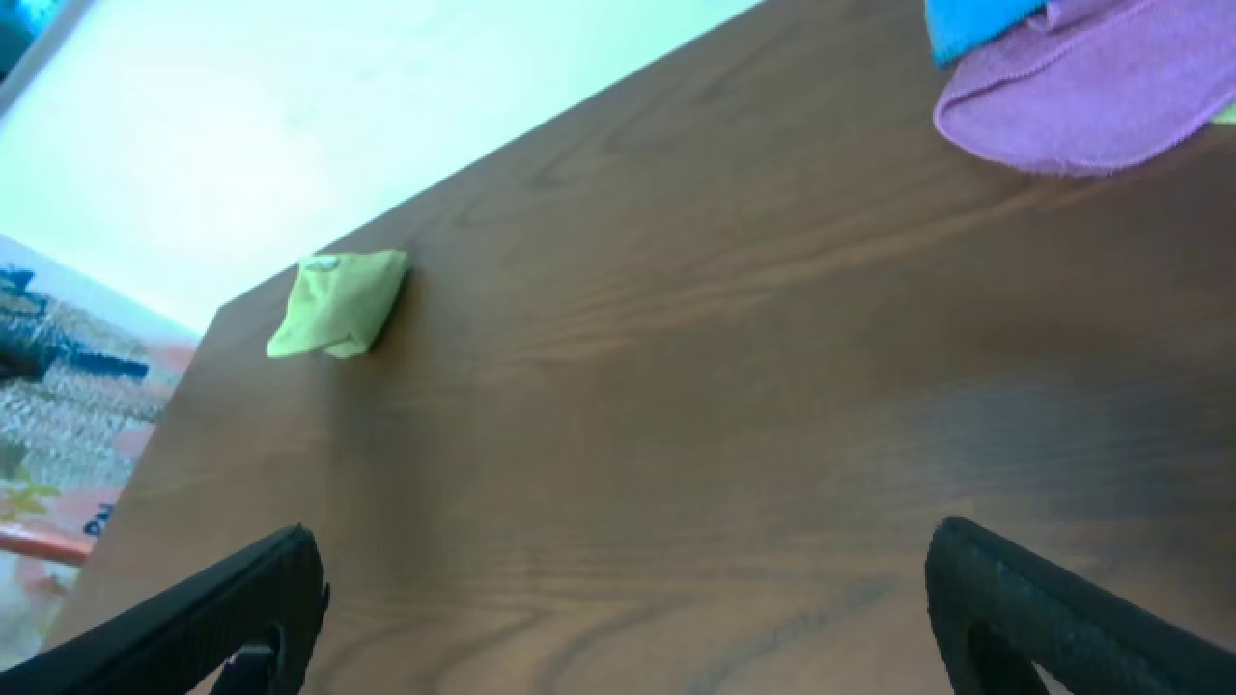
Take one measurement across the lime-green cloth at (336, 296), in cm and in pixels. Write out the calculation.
Actual size ≈ 11.9 cm
Edges: (335, 356), (338, 253)
Size in pixels = √((338 − 335)² + (356 − 253)²) = 103 px
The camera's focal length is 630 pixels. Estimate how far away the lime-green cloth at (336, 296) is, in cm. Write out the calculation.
Depth = focal length × actual size ÷ size in pixels = 630 × 11.9 ÷ 103 = 72.8 cm
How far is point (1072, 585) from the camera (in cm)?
7.0
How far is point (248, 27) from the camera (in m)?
0.688
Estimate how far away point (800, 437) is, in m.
0.341
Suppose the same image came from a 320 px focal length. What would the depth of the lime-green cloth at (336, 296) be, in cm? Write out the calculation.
Depth = focal length × actual size ÷ size in pixels = 320 × 11.9 ÷ 103 = 37.0 cm
